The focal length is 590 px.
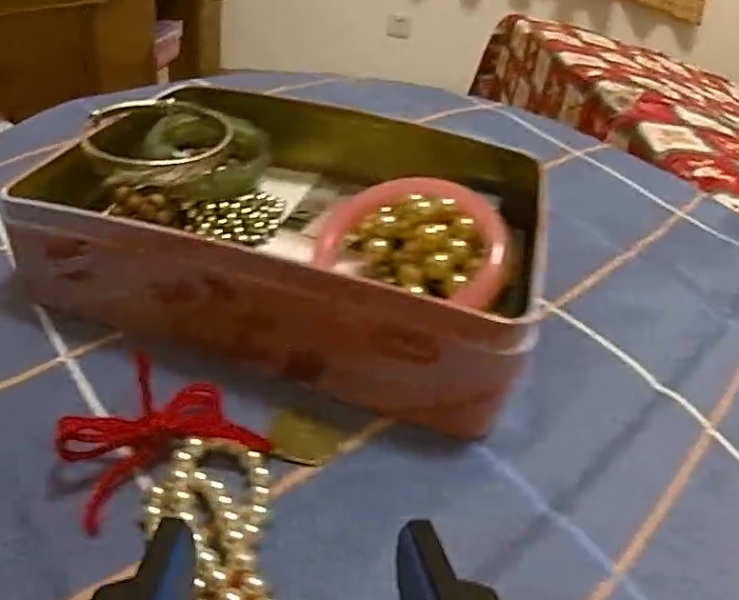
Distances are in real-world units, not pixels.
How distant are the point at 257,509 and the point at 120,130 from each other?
0.195m

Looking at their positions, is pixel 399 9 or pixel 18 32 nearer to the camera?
pixel 18 32

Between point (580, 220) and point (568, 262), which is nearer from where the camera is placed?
point (568, 262)

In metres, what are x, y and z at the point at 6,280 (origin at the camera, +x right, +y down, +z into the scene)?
(-0.154, -0.013, 0.215)

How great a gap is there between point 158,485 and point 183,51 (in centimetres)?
193.2

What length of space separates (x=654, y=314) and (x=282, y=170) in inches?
8.27

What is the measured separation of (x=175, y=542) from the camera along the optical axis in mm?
97

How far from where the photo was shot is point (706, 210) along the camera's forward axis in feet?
1.206

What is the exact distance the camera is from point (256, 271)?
172mm

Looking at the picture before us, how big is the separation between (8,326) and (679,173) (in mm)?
580

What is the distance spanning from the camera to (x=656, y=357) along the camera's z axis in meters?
0.237

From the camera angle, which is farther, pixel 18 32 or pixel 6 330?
pixel 18 32

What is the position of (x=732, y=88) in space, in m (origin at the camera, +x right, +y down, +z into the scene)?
(0.913, -0.555, 1.182)

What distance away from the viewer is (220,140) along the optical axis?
0.865 ft

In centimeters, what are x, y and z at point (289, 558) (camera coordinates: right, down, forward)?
(-2.0, 6.8, 14.1)

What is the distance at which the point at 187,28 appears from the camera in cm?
171.7

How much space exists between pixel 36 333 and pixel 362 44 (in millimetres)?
2206

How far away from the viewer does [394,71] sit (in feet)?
7.280

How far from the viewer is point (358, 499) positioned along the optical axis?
161mm

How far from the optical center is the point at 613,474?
0.595 ft

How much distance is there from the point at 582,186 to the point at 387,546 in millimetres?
297

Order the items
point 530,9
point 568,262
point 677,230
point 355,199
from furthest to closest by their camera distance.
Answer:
point 530,9
point 677,230
point 568,262
point 355,199

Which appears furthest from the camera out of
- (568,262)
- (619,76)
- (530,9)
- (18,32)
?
(530,9)
